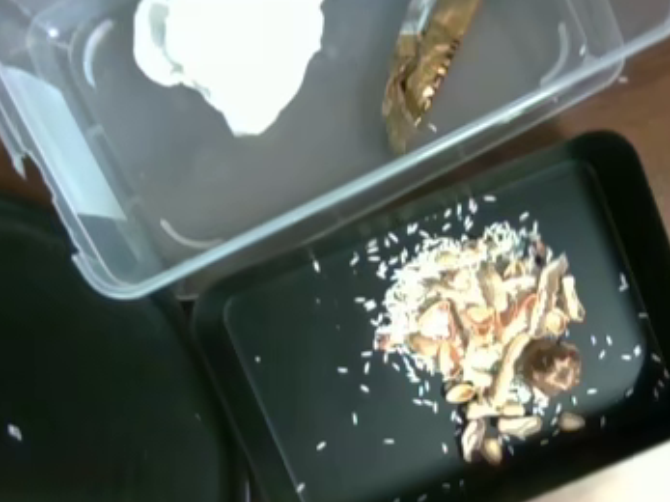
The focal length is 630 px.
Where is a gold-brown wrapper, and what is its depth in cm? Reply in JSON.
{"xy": [435, 56], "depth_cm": 35.5}
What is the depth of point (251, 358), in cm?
39.0
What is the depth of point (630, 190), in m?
0.371
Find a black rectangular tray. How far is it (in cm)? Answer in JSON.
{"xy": [647, 404], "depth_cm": 40.3}
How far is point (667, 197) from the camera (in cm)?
39.9
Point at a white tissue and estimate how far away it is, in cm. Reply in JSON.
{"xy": [234, 37], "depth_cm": 31.7}
